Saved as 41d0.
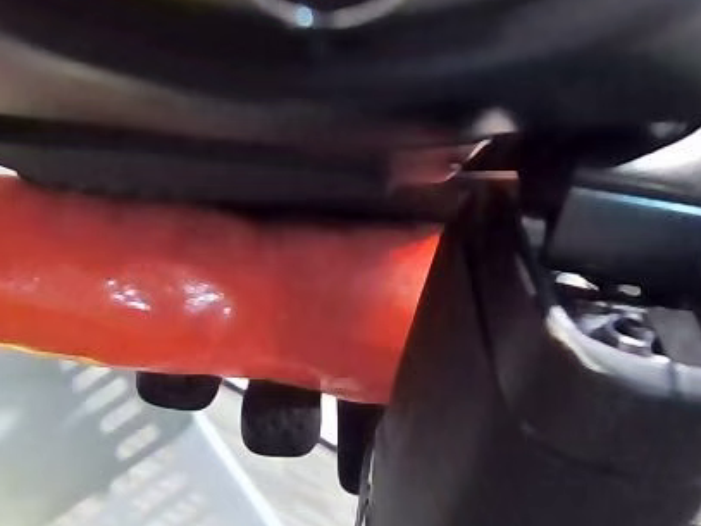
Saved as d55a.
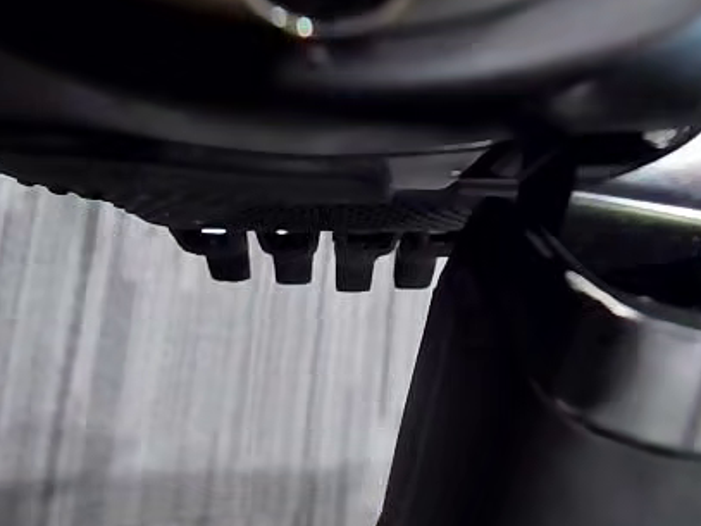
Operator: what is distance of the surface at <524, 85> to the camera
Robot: 5 cm.
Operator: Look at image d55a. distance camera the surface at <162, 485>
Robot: 60 cm.
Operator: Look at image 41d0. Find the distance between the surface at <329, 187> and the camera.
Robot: 7 cm.
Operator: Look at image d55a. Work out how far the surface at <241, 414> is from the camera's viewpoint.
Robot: 66 cm.
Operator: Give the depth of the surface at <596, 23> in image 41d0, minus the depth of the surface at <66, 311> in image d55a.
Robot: -51 cm.
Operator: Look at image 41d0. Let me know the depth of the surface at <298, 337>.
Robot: 9 cm.
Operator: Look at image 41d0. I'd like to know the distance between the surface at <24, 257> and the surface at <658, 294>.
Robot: 10 cm.
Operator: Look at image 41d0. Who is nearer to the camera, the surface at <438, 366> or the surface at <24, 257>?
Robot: The surface at <438, 366>.
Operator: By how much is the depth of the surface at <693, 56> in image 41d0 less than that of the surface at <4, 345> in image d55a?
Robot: 47 cm.
